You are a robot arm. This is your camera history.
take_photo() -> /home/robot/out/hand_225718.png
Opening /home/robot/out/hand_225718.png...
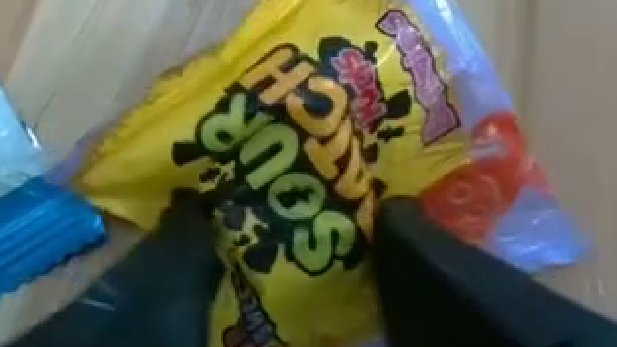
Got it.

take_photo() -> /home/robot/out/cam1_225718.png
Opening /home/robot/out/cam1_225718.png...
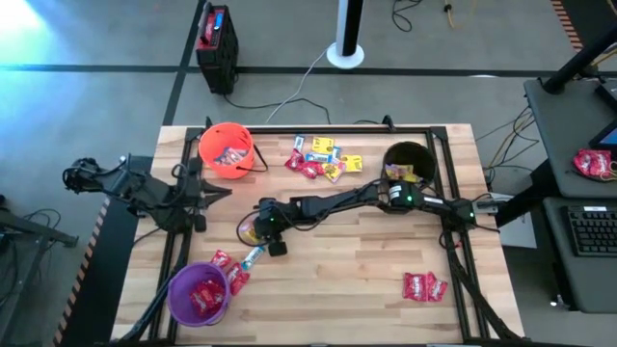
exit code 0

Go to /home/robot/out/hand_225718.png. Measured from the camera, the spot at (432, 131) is 106 millimetres away.
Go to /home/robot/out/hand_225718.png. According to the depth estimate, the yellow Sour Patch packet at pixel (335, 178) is 97 millimetres from the camera.
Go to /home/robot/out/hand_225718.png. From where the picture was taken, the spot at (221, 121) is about 96 millimetres away.
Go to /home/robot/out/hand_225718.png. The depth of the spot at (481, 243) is 110 millimetres.
